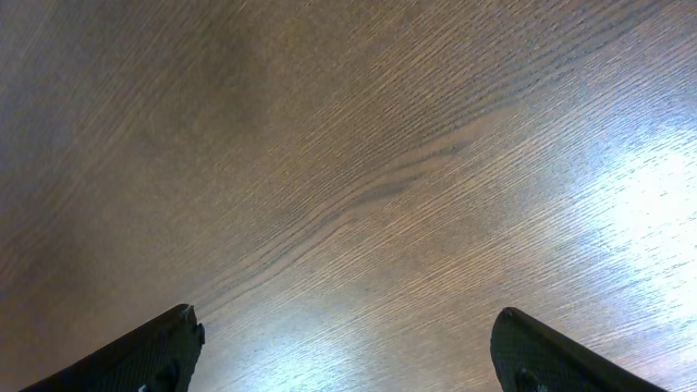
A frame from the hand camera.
Can you tell how far pixel column 523, row 144 is from the camera?
Answer: 0.232m
pixel column 386, row 113 vs pixel column 21, row 309, which is further away
Answer: pixel column 21, row 309
Could you estimate how far pixel column 547, row 127 is from the camera?
Answer: 0.226m
